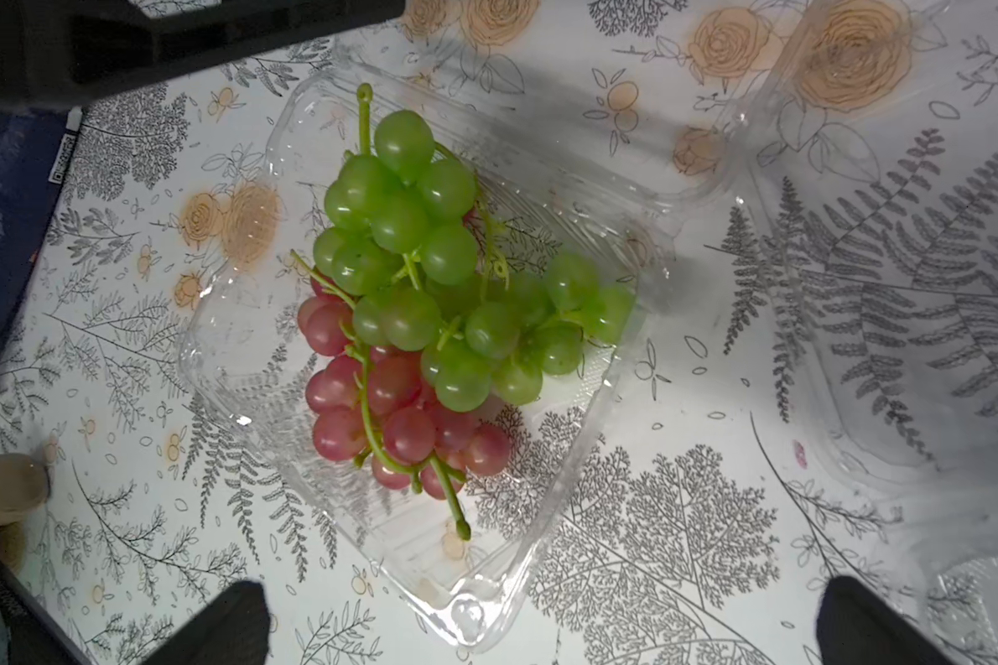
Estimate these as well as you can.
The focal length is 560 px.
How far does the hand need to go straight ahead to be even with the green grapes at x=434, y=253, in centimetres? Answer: 10.0cm more.
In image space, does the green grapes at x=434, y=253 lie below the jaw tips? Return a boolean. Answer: False.
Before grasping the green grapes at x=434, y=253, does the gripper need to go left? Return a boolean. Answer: true
